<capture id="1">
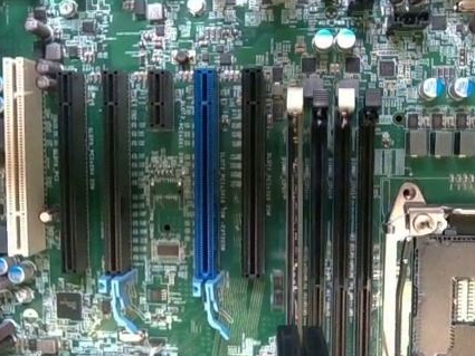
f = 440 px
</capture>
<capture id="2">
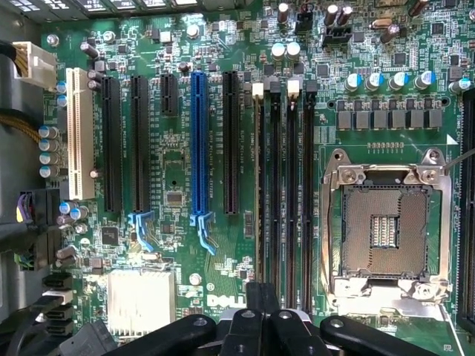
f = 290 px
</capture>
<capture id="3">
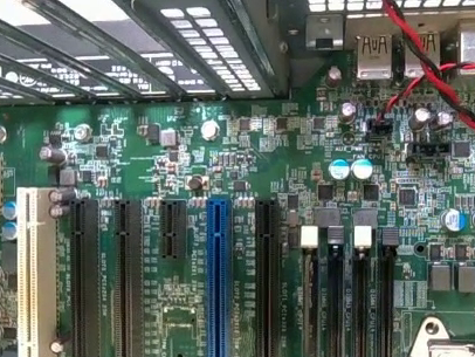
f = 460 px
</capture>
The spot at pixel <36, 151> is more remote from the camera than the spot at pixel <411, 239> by 35 millimeters.
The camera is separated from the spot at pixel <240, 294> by 198 millimeters.
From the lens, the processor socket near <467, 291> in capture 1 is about 187 millimeters away.
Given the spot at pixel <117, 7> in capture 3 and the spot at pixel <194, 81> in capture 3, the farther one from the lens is the spot at pixel <194, 81> in capture 3.
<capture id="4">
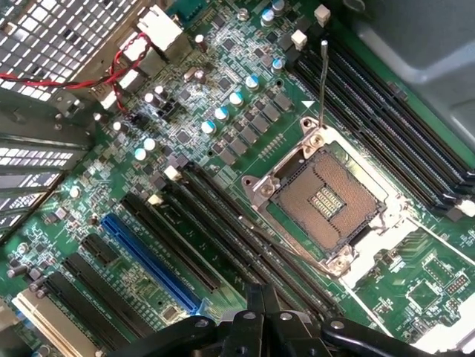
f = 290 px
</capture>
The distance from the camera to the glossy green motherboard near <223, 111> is 192 millimeters.
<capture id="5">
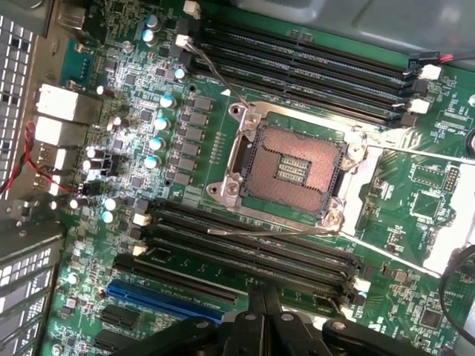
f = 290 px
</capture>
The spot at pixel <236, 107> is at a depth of 198 millimeters.
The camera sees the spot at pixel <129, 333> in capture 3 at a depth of 201 millimeters.
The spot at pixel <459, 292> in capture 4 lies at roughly 197 millimeters from the camera.
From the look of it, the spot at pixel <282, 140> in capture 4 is 199 millimeters from the camera.
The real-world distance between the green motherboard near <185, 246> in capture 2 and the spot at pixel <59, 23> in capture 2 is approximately 179 millimeters.
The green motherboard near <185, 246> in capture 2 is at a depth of 199 millimeters.
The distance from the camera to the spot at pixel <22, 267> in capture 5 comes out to 176 millimeters.
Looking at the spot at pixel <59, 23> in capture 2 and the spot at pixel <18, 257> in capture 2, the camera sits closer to the spot at pixel <18, 257> in capture 2.
